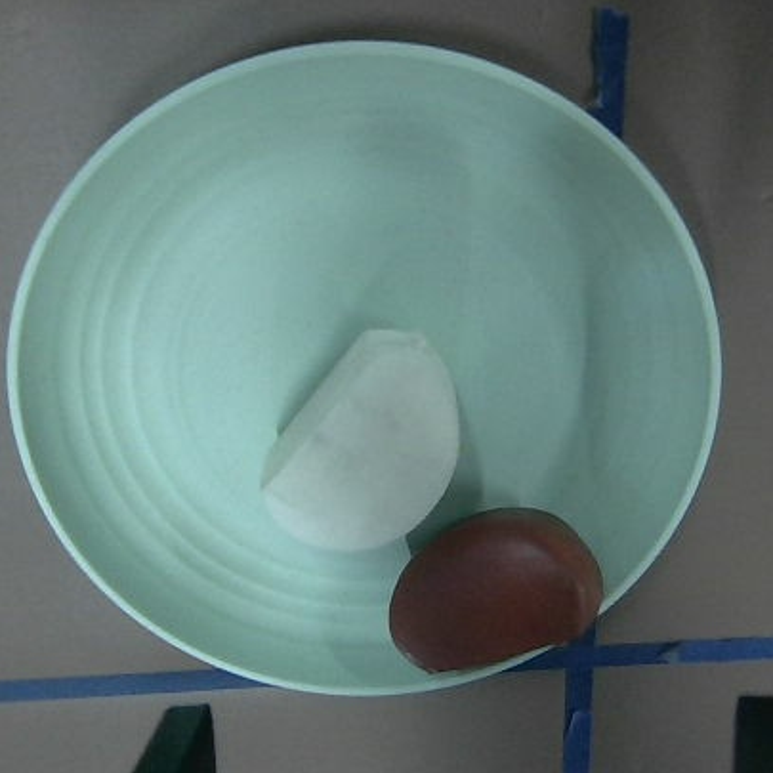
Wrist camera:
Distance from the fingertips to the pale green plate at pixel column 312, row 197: 150 millimetres.
